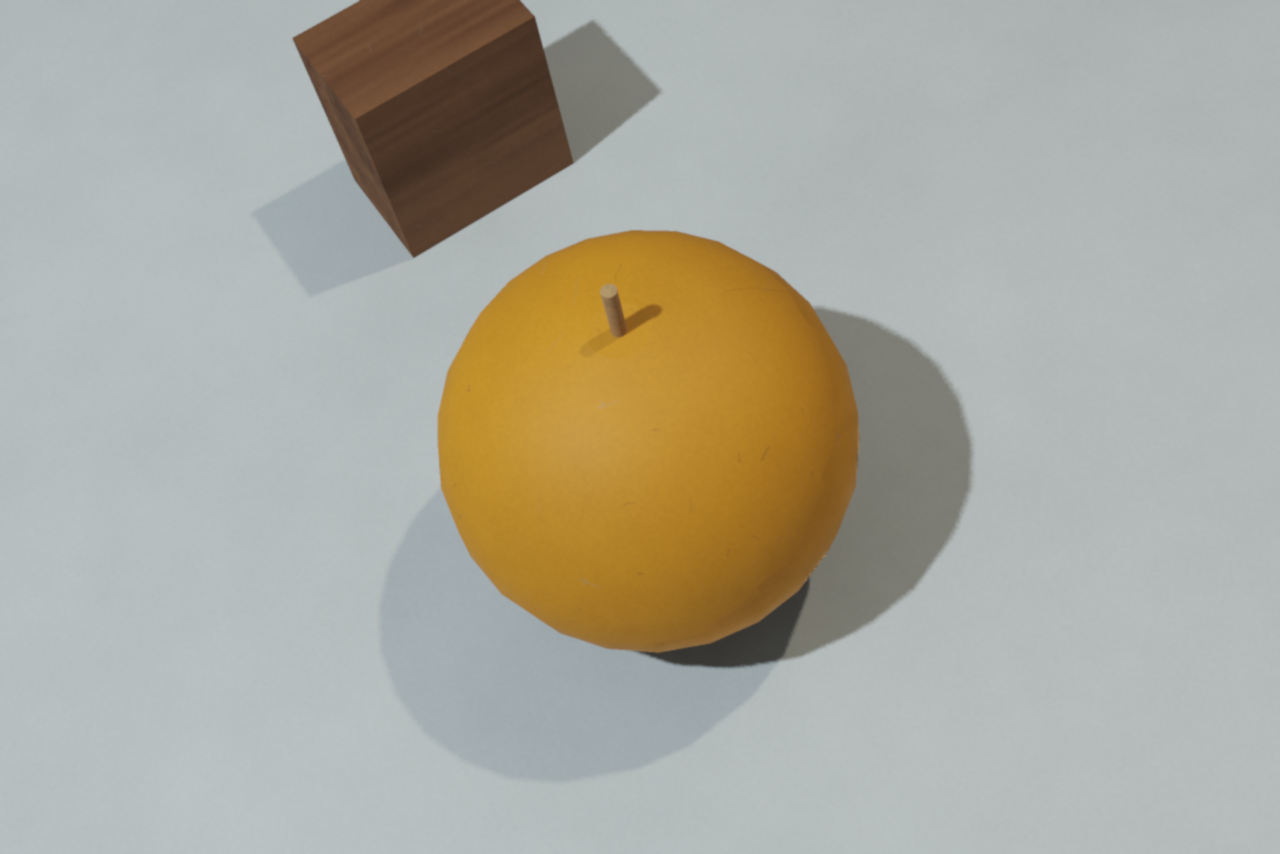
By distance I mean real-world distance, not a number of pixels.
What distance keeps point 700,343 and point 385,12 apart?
11.7cm

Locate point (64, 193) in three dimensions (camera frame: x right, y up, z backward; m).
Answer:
(-0.127, 0.052, -0.370)

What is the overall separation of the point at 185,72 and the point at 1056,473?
21.8 centimetres

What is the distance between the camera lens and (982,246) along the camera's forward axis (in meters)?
0.328

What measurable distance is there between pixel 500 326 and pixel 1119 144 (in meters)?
0.146

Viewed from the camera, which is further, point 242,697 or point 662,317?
point 242,697

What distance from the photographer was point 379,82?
31.4cm

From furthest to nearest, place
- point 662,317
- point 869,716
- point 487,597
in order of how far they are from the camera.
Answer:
point 487,597 → point 869,716 → point 662,317

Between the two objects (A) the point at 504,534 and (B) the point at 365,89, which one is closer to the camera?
(A) the point at 504,534

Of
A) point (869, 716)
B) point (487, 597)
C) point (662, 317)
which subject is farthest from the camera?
point (487, 597)

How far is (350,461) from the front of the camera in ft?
1.057

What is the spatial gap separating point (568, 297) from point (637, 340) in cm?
1.5

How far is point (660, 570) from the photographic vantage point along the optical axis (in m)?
0.249

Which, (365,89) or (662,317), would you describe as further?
(365,89)

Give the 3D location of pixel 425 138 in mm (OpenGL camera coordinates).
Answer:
(-42, 56, -324)

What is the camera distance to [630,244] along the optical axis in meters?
0.265

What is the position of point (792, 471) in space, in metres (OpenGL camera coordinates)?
(0.023, -0.007, -0.251)

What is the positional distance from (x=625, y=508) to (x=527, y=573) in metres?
0.022

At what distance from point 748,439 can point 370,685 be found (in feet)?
0.303

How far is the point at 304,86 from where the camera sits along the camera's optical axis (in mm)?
377

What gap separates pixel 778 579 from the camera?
0.260 m

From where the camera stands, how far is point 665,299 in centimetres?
25.3

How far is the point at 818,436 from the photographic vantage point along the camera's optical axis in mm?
255
